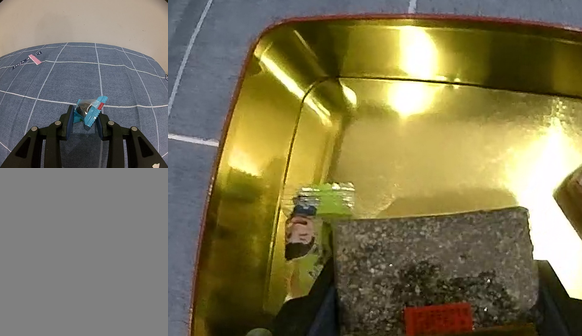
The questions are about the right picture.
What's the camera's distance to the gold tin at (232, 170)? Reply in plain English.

In this image, the depth of the gold tin at (232, 170) is roughly 11.9 centimetres.

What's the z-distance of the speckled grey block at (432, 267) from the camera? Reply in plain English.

From the look of it, the speckled grey block at (432, 267) is 10.0 centimetres from the camera.

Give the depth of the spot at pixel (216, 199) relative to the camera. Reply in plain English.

The image puts the spot at pixel (216, 199) at a depth of 11.3 centimetres.

